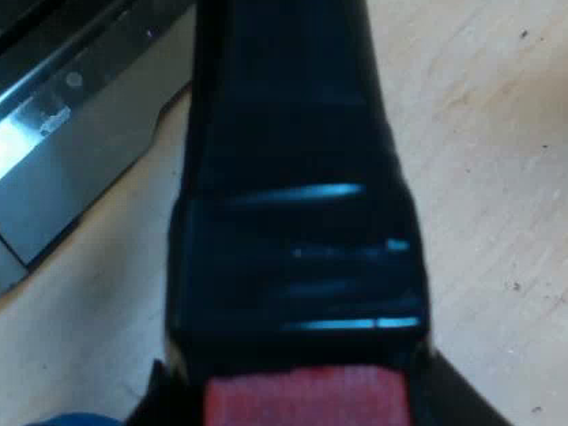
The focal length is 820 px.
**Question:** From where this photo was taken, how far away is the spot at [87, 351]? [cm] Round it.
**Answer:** Depth: 26 centimetres.

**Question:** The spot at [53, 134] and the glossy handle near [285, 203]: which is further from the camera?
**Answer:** The spot at [53, 134] is deeper.

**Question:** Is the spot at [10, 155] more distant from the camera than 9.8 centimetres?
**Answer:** yes

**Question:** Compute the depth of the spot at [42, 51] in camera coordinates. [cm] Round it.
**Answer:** The depth is 24 centimetres.

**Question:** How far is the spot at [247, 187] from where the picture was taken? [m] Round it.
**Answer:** 0.08 metres or so.

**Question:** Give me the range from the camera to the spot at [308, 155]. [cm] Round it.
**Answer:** Close to 8 centimetres.

